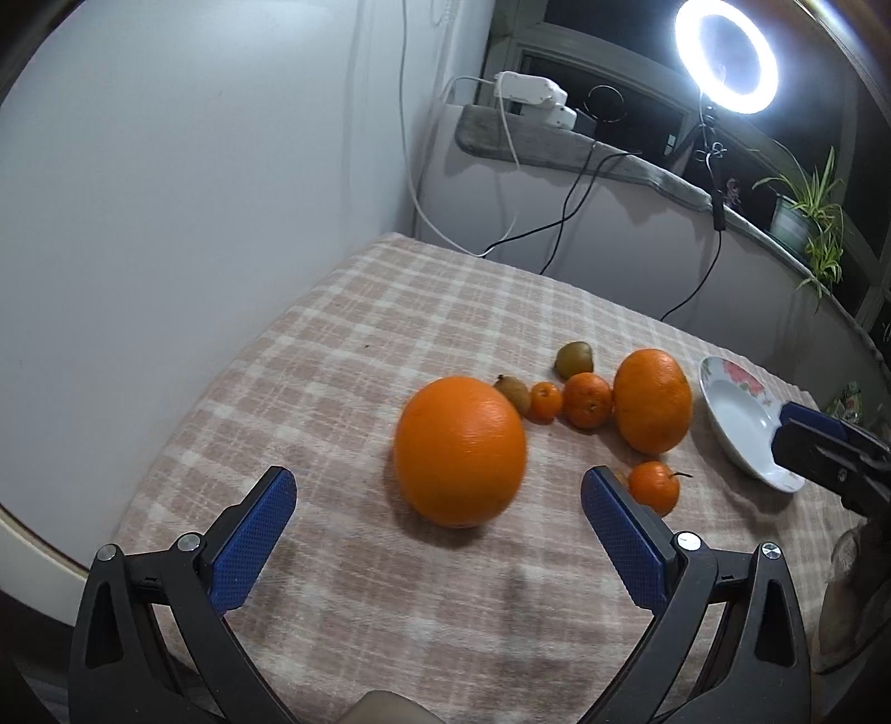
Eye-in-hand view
estimated width of the large orange at (x=459, y=446): 5.9 cm
